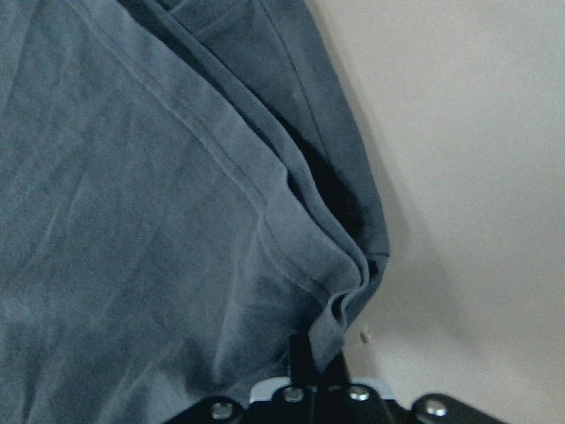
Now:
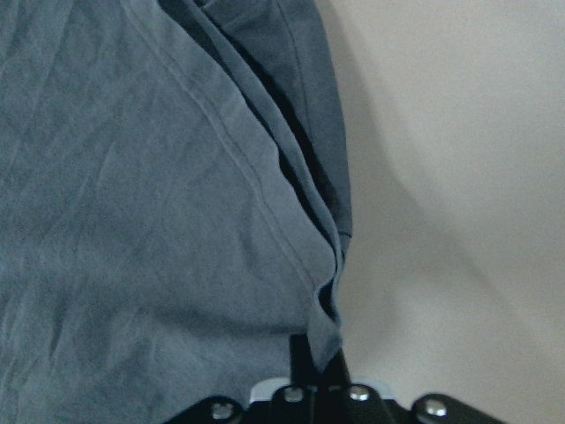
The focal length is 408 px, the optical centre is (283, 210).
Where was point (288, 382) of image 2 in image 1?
on the gripper
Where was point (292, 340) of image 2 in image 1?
on the gripper
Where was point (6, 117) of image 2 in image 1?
out of view
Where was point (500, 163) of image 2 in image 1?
out of view
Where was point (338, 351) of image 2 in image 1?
on the gripper
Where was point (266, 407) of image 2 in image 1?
on the gripper
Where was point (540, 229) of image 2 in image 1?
out of view
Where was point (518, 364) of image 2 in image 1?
out of view
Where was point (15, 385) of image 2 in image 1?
out of view
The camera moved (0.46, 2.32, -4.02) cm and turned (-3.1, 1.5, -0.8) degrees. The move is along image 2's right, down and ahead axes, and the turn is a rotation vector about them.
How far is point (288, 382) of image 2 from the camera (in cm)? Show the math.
Match in image 1: it moves with the camera, so can't triangulate
Estimated depth: about 11.8 cm
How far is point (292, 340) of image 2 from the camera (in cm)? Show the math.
Match in image 1: it moves with the camera, so can't triangulate
Estimated depth: about 14.4 cm
